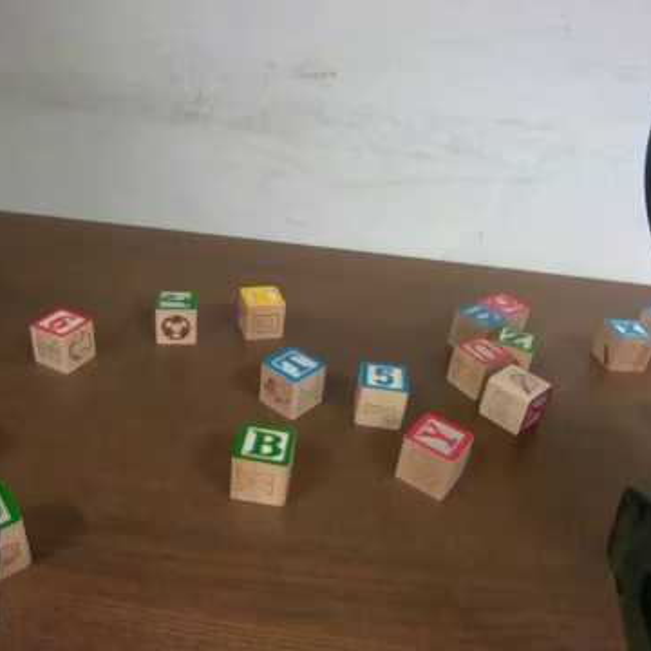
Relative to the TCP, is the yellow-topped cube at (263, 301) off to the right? no
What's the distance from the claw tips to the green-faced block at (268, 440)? ~22.5 centimeters
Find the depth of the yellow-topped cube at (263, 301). ~45.1 centimeters
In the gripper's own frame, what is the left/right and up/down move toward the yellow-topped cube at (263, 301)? left 1.8 centimeters, down 10.9 centimeters
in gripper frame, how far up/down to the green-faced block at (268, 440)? down 12.3 centimeters
